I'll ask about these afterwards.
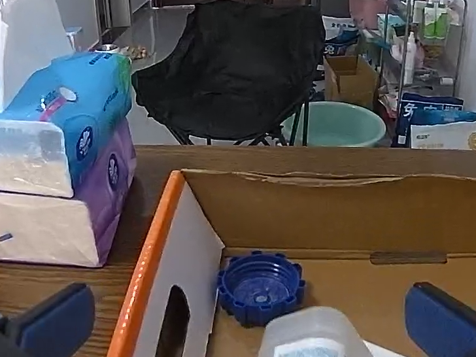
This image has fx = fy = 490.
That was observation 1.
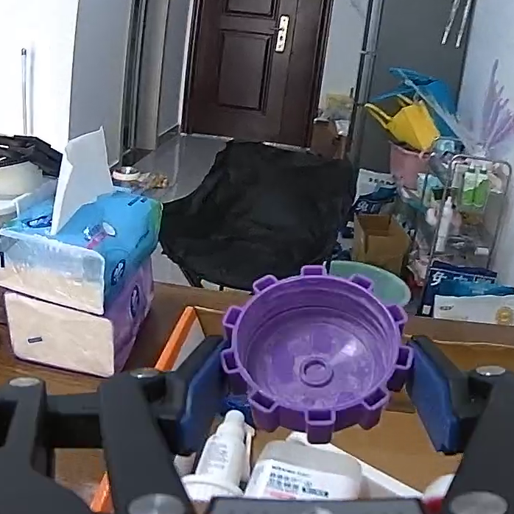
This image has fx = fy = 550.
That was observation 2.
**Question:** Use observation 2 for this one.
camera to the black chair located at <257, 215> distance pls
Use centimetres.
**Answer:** 173.9 cm.

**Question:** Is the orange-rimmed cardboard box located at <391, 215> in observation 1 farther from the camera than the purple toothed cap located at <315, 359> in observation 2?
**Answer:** Yes.

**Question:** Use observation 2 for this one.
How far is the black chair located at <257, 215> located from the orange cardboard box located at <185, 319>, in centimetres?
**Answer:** 134.9 cm.

